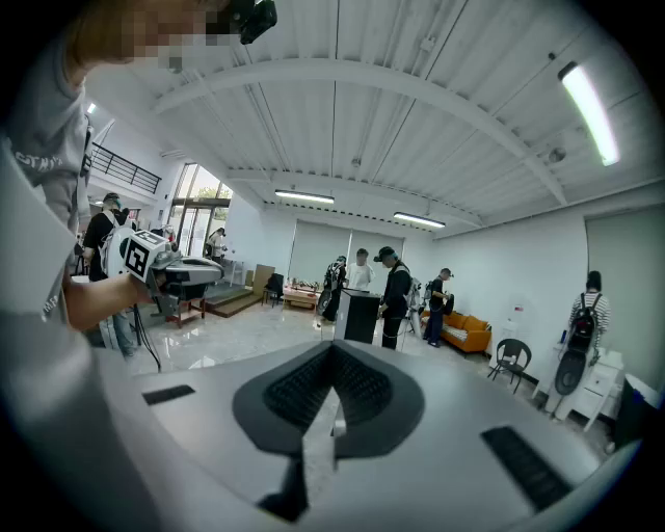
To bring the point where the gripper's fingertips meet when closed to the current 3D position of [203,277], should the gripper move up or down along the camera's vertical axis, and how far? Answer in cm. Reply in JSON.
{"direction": "up", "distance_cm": 3.0}

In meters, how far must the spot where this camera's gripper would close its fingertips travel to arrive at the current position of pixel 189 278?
0.268

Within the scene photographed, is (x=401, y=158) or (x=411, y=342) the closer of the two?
(x=401, y=158)

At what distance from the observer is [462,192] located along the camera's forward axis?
2028 mm

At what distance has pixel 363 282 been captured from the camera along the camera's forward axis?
264.0 cm

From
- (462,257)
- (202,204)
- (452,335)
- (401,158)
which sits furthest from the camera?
(202,204)

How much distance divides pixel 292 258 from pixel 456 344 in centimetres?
448.4

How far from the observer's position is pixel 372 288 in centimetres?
460.3

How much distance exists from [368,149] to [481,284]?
334.7cm

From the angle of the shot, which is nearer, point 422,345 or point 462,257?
point 422,345

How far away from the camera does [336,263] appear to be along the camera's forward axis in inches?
131.75

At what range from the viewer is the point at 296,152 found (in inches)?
75.28

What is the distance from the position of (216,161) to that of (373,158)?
257.6cm

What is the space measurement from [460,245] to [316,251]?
3.916 metres

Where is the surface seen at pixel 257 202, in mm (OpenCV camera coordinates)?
(-2135, -1712, 3879)

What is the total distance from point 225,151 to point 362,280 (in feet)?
10.034

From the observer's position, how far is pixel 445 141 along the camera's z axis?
1.233m

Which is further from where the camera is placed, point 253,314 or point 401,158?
point 253,314

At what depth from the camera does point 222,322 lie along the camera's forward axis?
7.299 ft

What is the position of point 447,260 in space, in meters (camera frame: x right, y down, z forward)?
(3.074, -0.122, 3.801)

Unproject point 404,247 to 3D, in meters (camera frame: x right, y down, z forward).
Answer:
(2.090, -0.510, 4.513)

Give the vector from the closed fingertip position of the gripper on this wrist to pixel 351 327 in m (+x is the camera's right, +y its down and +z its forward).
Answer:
(0.174, 0.596, 1.442)

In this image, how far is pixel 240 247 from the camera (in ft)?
13.962

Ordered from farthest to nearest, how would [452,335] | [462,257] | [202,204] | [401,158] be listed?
[202,204], [462,257], [452,335], [401,158]

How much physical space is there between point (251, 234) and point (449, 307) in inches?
206.81

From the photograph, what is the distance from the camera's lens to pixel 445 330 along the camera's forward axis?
9.032 ft

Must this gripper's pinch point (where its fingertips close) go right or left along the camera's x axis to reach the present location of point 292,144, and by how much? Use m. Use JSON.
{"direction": "left", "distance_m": 0.565}
